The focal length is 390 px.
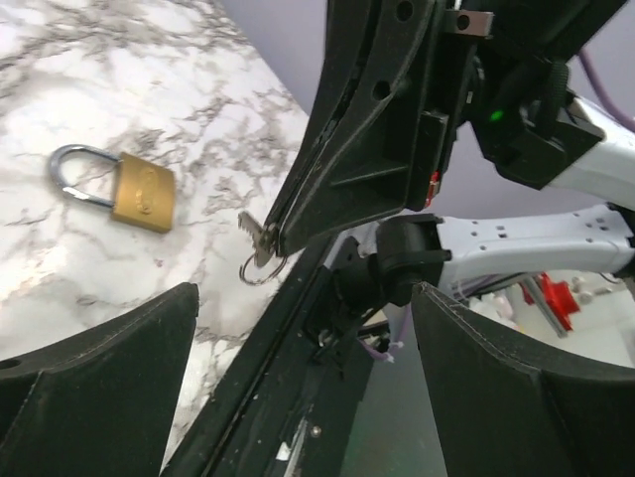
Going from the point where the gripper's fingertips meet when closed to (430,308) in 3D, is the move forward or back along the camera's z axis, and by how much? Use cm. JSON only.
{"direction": "back", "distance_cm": 2.6}

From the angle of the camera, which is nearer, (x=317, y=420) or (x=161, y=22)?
(x=317, y=420)

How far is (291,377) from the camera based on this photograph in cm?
39.4

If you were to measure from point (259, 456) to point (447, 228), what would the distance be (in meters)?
0.29

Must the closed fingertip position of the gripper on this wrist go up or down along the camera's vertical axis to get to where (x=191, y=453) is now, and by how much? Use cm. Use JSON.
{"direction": "down", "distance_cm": 14.2}

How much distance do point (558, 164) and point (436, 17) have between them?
0.16 m

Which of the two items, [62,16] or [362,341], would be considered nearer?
[62,16]

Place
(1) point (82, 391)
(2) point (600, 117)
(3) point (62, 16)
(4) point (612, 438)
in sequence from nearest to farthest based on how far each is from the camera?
(4) point (612, 438) → (1) point (82, 391) → (2) point (600, 117) → (3) point (62, 16)

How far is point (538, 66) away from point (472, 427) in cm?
22.6

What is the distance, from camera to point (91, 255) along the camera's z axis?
300 millimetres

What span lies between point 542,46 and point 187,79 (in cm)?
39.4

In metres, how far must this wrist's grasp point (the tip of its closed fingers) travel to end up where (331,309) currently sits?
0.33

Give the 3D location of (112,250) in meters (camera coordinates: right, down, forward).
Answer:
(-0.169, 0.006, 0.315)

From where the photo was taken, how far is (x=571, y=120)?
0.833 feet

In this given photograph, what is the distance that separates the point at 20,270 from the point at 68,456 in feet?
0.81

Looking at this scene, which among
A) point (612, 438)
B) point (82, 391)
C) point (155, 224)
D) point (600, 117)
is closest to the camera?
point (612, 438)

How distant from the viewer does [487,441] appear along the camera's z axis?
8.1 centimetres

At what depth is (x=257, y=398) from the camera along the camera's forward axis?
355mm

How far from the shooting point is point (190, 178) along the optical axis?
409mm

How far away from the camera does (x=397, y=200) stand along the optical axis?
20.5 cm

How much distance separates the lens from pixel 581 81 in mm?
548

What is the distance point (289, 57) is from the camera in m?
0.65

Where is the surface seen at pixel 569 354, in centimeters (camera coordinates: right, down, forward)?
(5.3, 2.4, 8.3)

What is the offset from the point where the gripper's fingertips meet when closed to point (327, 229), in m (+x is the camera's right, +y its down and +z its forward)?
(0.010, -0.025, 0.034)

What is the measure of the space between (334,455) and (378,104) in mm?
350

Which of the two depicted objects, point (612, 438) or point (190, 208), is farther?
point (190, 208)

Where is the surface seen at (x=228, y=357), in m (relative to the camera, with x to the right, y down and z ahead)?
(-0.083, 0.103, 0.351)
